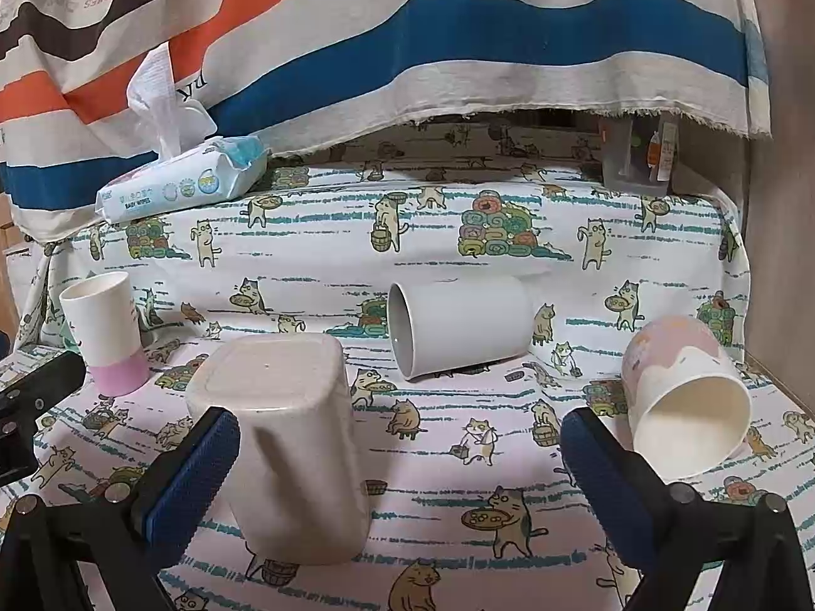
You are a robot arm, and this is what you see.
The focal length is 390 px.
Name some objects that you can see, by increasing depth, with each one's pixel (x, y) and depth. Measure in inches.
1. beige plastic container: [294, 490]; 5.5 in
2. white and pink cup: [689, 405]; 8.1 in
3. white and pink cup: [100, 311]; 10.3 in
4. clear plastic box: [639, 153]; 11.7 in
5. baby wipes pack: [219, 169]; 13.6 in

